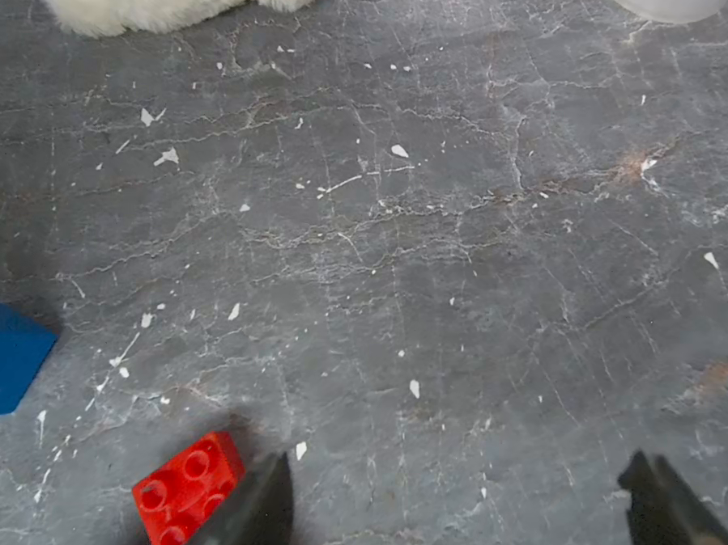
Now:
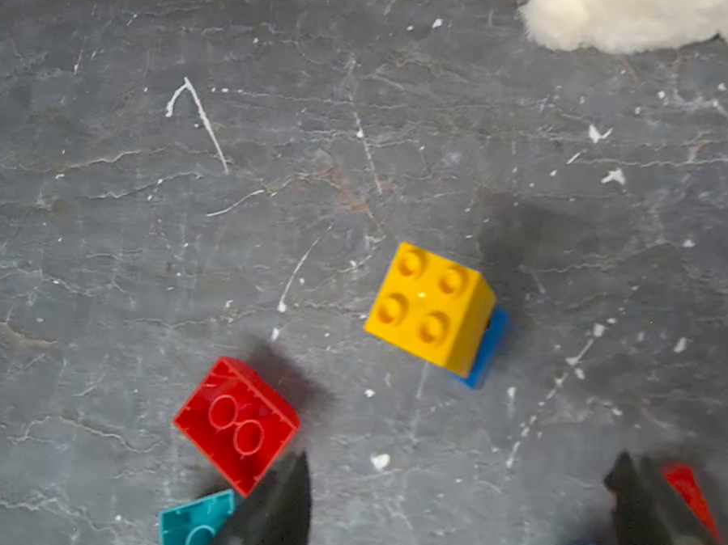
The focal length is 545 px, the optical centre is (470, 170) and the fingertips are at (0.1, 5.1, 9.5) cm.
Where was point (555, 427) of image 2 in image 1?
[93, 439]
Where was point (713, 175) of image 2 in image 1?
[270, 135]
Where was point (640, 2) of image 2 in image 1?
out of view
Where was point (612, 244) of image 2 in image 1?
[163, 227]
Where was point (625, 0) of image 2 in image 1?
out of view
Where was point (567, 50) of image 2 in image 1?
[113, 36]
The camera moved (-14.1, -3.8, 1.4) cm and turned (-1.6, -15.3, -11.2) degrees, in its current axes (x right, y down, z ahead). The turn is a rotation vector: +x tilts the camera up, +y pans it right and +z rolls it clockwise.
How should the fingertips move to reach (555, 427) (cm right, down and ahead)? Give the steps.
In image 1: (93, 439)
Lens distortion: small
Corrected for the turn = (93, 439) rotated by (1.6, 15.3, 11.2) degrees = (245, 332)
Disparity in x = 245 - 555 = -310 px
Pixels from centre = 245 - 470 = -225 px
Depth = (focal length × move right - pixels from centre × move ahead) / disparity = (545 × (-14.1) - (-225) × 1.4) / (-310) = (-7684.5 - (-315)) / (-310) = -7369.5 / (-310) = 23.8 cm
Right of the camera ≈ 3.7 cm
Down from the camera ≈ 10.5 cm
From the fingertips = (right, down, depth) - fingertips = (3.7, 10.5, 23.8) - (0.1, 5.1, 9.5) = (3.6, 5.4, 14.3) cm
Would the fingertips close on that exact spot? no
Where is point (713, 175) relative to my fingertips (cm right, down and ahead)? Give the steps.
In image 1: (270, 135)
Lens distortion: small
Corrected for the turn = (270, 135) rotated by (1.6, 15.3, 11.2) degrees = (434, 100)
Disparity in x = 434 - 713 = -279 px
Pixels from centre = 434 - 470 = -36 px
Depth = (focal length × move right - pixels from centre × move ahead) / disparity = (545 × (-14.1) - (-36) × 1.4) / (-279) = (-7684.5 - (-50.4)) / (-279) = -7634.1 / (-279) = 27.4 cm
Right of the camera = (x - centre x) × depth / focal length = (713 - 470) × 27.4 / 545 = 12.2 cm
Down from the camera = (y - centre y) × depth / focal length = (175 - 170) × 27.4 / 545 = 0.3 cm
From the fingertips = (right, down, depth) - fingertips = (12.2, 0.3, 27.4) - (0.1, 5.1, 9.5) = (12.1, -4.8, 17.9) cm
Would the fingertips close on that exact spot? no
